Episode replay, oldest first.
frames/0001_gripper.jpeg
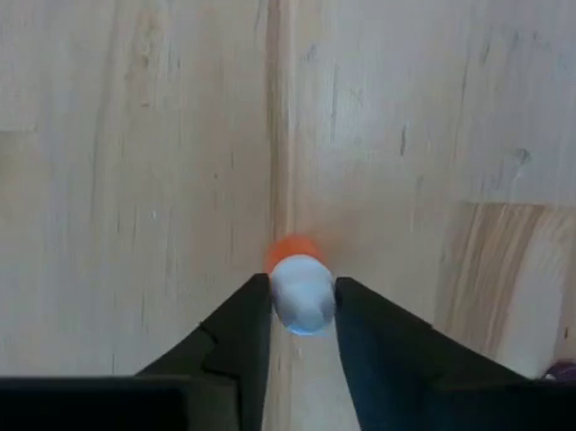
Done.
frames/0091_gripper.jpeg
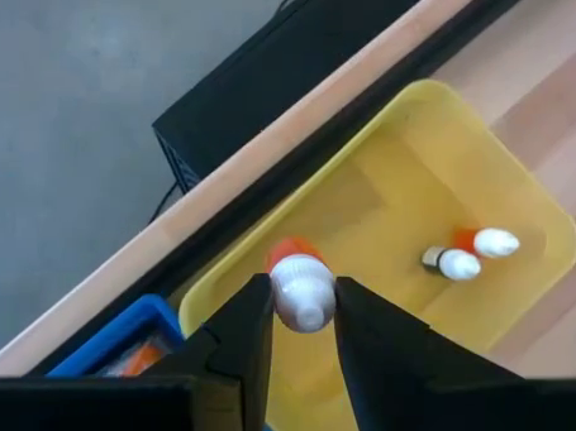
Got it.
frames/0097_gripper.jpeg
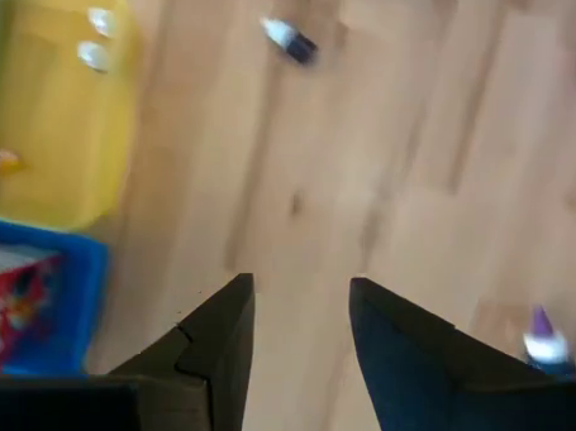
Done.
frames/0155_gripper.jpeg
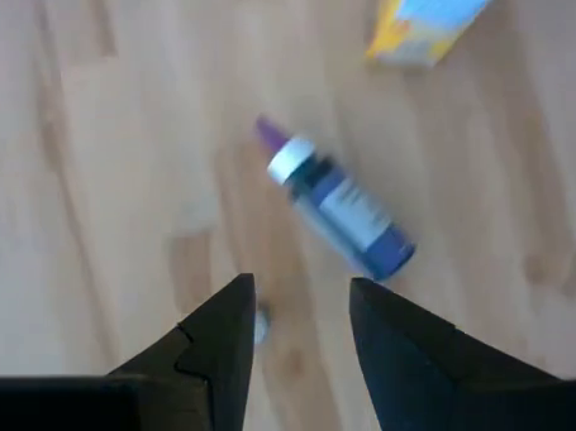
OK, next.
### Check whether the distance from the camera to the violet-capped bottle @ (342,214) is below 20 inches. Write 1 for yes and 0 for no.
1

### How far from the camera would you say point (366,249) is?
9 inches, roughly.

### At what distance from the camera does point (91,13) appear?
Its depth is about 11 inches.

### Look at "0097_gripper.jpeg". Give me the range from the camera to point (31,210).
Depth: 13 inches.

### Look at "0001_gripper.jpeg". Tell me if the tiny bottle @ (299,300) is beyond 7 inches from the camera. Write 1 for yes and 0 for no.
0

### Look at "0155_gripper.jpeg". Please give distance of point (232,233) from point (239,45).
That's roughly 5 inches.

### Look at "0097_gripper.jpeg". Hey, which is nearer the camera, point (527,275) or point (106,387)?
Point (106,387) is closer.

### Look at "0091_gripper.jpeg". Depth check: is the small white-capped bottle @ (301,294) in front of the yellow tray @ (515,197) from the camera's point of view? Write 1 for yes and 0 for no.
1

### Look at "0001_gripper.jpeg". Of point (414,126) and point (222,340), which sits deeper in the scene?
It's point (414,126).

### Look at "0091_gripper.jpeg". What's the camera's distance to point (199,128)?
It's 22 inches away.

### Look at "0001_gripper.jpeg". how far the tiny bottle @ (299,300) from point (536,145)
Around 4 inches.

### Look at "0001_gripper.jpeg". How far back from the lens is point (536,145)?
I'd estimate 5 inches.

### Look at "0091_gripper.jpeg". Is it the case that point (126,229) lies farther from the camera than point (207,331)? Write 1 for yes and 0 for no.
1

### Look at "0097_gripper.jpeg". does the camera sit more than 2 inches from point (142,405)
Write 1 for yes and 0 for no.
0

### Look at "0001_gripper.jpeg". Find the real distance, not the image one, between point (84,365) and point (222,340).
The distance is about 4 inches.

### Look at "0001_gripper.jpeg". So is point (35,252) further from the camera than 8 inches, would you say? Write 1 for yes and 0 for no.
0

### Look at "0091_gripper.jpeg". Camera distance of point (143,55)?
Maybe 42 inches.

